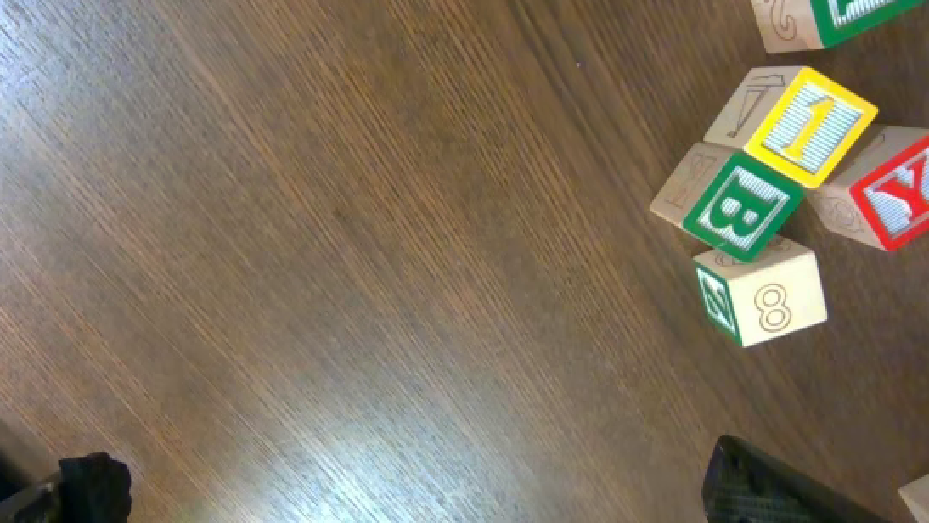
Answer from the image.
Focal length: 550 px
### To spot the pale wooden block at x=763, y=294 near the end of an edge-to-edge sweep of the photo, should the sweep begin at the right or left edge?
Left.

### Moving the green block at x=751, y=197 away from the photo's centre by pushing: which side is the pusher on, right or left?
Left.

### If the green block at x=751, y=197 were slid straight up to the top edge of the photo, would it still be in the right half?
Yes.

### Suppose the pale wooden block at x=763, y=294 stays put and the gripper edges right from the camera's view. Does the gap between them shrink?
Yes.

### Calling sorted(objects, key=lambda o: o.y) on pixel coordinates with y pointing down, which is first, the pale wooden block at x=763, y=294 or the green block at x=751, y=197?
The green block.

